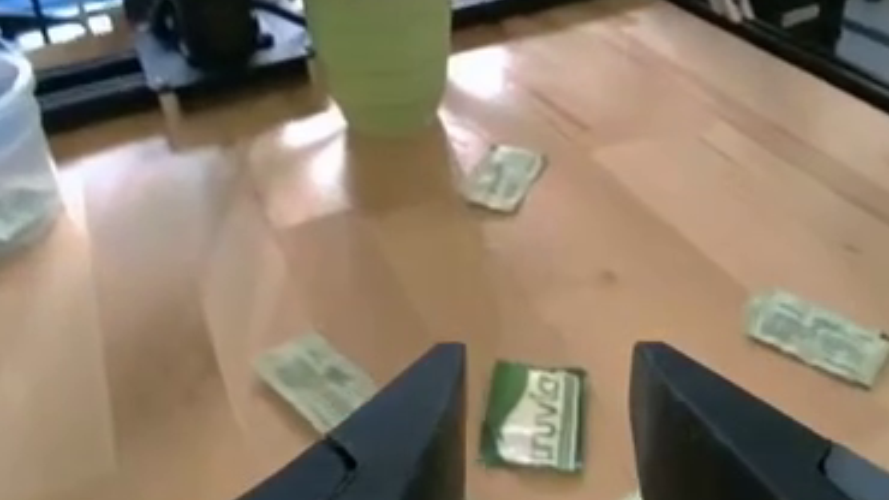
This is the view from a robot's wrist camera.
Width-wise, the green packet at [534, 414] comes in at 3.9 cm.
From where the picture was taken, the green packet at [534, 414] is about 31.7 cm away.
